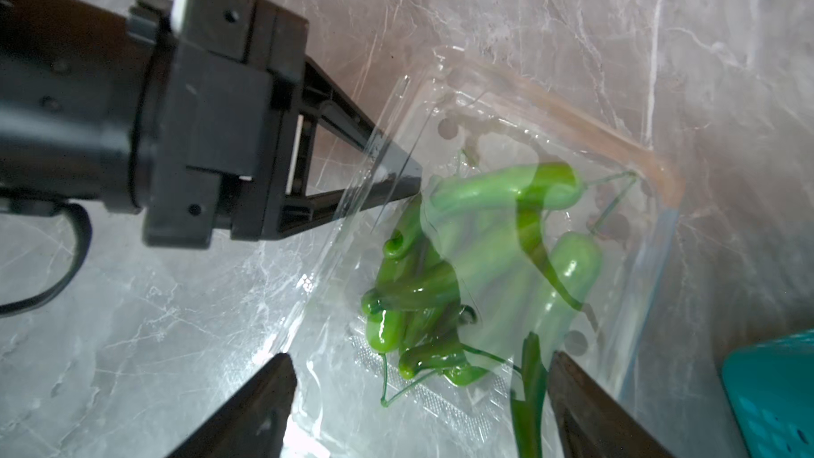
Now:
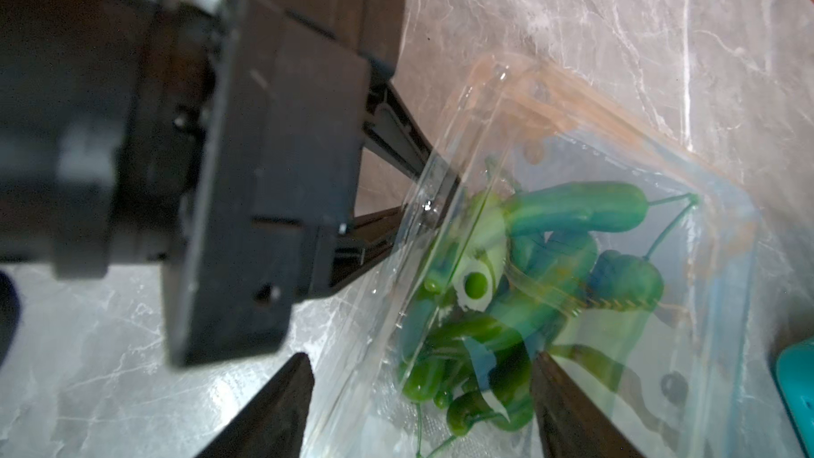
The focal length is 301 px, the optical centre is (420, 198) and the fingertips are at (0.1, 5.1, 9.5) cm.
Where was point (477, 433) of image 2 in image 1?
[432, 389]
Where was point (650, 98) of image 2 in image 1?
[610, 101]
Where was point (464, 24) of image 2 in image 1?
[426, 40]
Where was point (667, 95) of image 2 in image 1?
[629, 97]
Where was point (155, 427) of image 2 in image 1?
[161, 381]
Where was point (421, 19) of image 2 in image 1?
[387, 39]
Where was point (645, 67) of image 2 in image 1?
[607, 70]
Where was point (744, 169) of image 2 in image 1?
[710, 169]
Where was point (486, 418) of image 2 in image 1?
[438, 370]
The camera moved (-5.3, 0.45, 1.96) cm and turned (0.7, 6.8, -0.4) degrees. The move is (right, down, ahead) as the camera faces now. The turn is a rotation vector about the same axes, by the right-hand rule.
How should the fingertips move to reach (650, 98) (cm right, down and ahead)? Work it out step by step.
Match in image 1: (610, 101)
Lens distortion: small
Without the rotation = (610, 101) rotated by (-0.7, -6.8, 0.4) degrees = (563, 112)
Parallax in x = 563 − 650 = -87 px
Pixels from centre = 563 − 420 = 143 px
Depth = (focal length × move right − pixels from centre × move ahead) / parallax = (301 × (-5.3) − 143 × 1.96) / (-87) = (-1595.3 − 280.28) / (-87) = -1875.58 / (-87) = 21.6 cm
Right of the camera ≈ 16.6 cm
Down from the camera ≈ -6.7 cm
Offset = (right, down, depth) − fingertips = (16.6, -6.7, 21.6) − (0.1, 5.1, 9.5) = (16.5, -11.8, 12.1) cm
Between the fingers? no
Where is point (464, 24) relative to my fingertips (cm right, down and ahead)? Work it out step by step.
Match in image 1: (426, 40)
Lens distortion: small
Without the rotation = (426, 40) rotated by (-0.7, -6.8, 0.4) degrees = (391, 44)
Parallax in x = 391 − 464 = -73 px
Pixels from centre = 391 − 420 = -29 px
Depth = (focal length × move right − pixels from centre × move ahead) / parallax = (301 × (-5.3) − (-29) × 1.96) / (-73) = (-1595.3 − (-56.84)) / (-73) = -1538.46 / (-73) = 21.1 cm
Right of the camera ≈ 3.1 cm
Down from the camera ≈ -11.4 cm
Offset = (right, down, depth) − fingertips = (3.1, -11.4, 21.1) − (0.1, 5.1, 9.5) = (3.0, -16.5, 11.6) cm
Between the fingers? no
